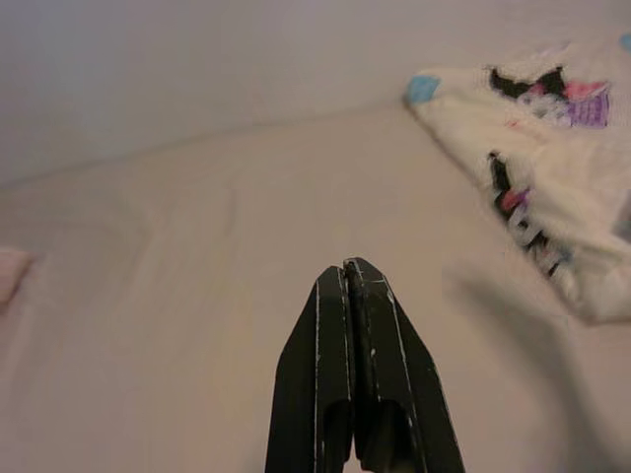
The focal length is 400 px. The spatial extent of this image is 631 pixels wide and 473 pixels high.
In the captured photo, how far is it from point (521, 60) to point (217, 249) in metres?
0.869

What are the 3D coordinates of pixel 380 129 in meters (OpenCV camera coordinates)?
(0.134, -0.241, 0.915)

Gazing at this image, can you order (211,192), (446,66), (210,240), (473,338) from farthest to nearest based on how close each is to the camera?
(446,66), (211,192), (210,240), (473,338)

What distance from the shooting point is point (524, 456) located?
41.3 centimetres

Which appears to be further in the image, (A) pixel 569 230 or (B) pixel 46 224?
(B) pixel 46 224

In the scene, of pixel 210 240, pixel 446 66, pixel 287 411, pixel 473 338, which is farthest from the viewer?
pixel 446 66

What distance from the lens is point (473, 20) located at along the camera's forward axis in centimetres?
93.1

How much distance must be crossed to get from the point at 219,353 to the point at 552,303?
447 millimetres

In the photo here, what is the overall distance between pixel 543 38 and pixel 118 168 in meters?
1.069

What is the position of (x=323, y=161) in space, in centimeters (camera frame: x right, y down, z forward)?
(0.6, -15.5, 83.8)

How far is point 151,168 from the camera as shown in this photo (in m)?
0.901

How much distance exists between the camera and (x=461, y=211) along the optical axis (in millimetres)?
683

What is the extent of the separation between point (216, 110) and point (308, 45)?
26.0cm

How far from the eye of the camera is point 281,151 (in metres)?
0.880

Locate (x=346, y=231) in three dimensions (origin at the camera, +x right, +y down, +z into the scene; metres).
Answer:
(0.043, -0.008, 0.675)

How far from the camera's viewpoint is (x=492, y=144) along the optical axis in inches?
29.56

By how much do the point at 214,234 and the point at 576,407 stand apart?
577mm

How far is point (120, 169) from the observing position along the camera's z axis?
3.002 ft

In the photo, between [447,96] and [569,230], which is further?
[447,96]

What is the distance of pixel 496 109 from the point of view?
84.9 cm

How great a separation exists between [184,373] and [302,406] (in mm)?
502

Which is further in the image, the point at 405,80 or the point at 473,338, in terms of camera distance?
the point at 405,80

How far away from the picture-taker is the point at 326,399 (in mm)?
67
